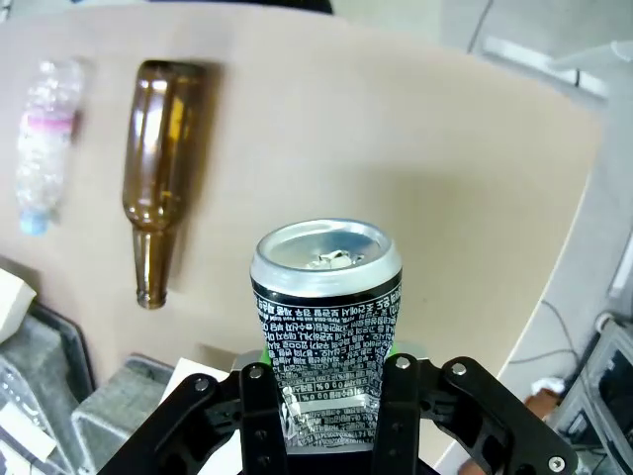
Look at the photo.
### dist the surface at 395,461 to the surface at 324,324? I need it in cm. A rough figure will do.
5

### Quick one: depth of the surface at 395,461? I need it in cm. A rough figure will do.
7

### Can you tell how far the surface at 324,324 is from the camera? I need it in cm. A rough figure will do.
11

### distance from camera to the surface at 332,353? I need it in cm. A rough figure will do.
11

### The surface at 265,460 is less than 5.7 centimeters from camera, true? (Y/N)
N.

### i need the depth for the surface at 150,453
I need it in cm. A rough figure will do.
8

